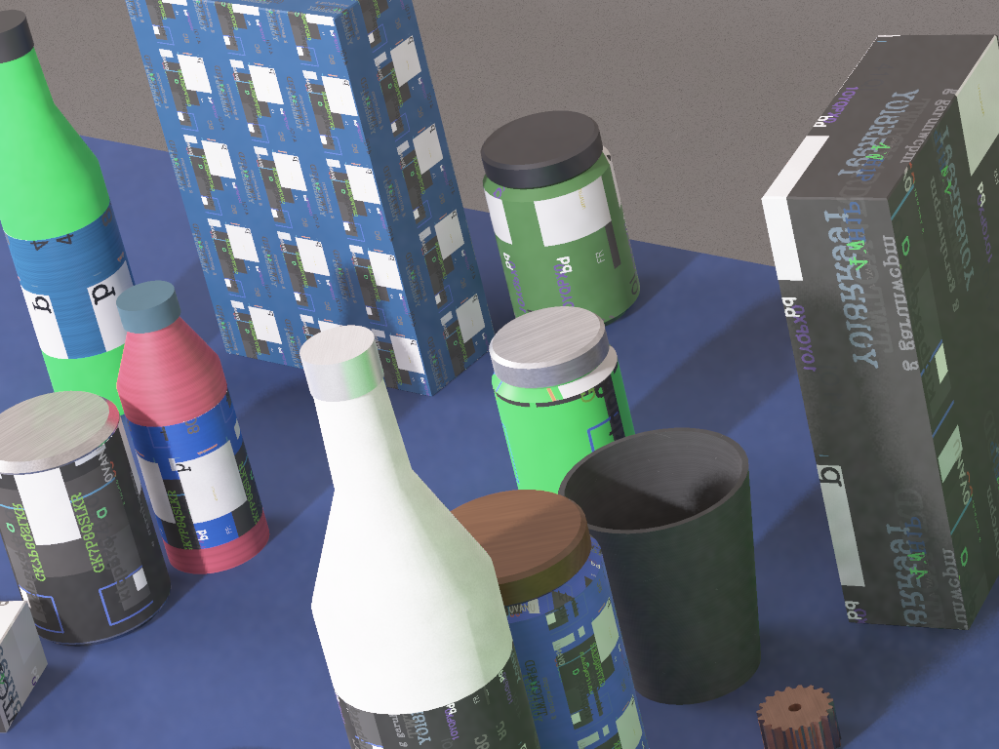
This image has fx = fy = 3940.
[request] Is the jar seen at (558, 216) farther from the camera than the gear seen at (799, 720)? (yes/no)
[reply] Yes
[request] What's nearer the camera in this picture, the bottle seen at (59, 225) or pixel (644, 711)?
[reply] pixel (644, 711)
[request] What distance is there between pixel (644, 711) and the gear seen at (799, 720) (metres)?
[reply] 0.10
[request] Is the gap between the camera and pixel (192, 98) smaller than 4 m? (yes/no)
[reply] Yes
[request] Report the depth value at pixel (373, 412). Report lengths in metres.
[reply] 1.55
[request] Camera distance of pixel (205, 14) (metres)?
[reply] 2.07
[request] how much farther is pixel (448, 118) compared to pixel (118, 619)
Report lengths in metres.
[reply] 2.33
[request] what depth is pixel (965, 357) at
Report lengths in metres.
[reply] 1.80
